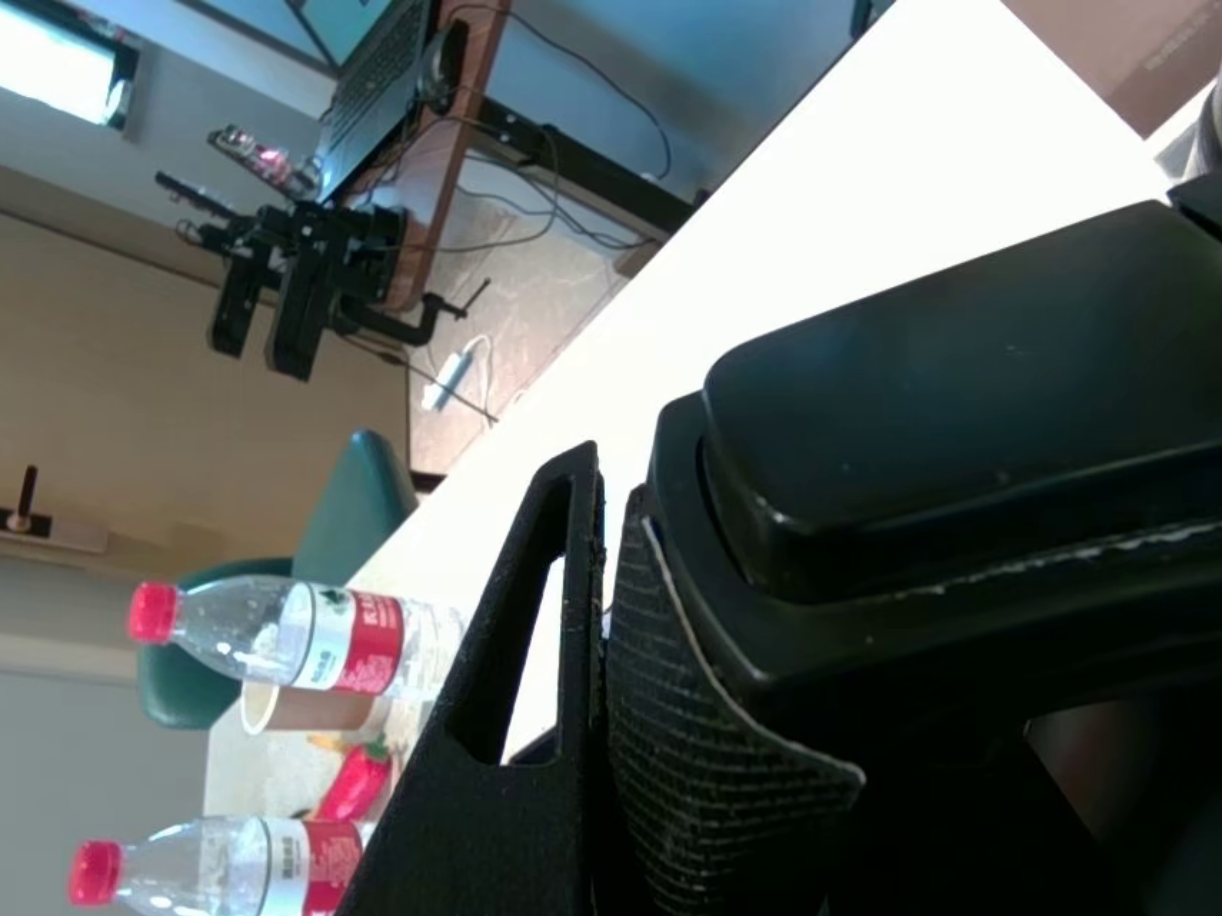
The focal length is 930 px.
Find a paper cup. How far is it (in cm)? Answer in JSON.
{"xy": [283, 709], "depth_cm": 66.3}
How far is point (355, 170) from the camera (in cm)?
116.3
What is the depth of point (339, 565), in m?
1.552
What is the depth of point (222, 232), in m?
1.353
